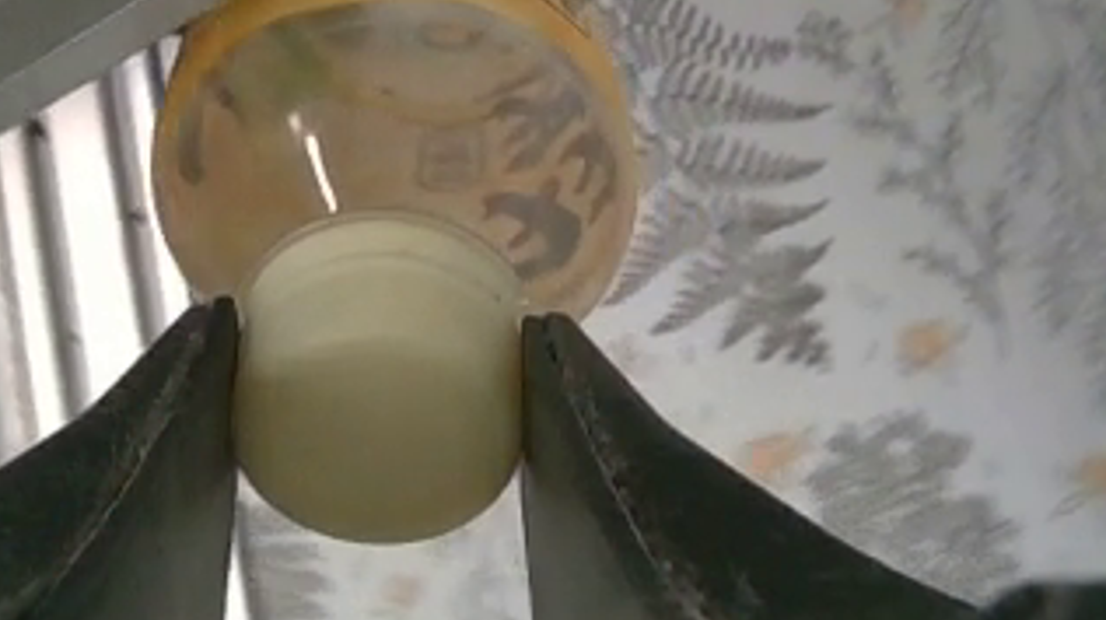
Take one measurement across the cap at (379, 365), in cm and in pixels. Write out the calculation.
True span ≈ 3.3 cm
Opposite edges: (379, 215), (379, 544)
Span in pixels = 544 − 215 = 329 px
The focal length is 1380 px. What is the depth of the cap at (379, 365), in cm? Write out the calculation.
Distance from the camera = focal length × true span ÷ span in pixels = 1380 × 3.3 ÷ 329 = 13.8 cm
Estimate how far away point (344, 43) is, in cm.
16.1
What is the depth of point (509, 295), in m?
0.142
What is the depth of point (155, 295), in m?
0.460
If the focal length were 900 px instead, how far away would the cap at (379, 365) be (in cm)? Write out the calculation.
Distance from the camera = focal length × true span ÷ span in pixels = 900 × 3.3 ÷ 329 = 9.0 cm
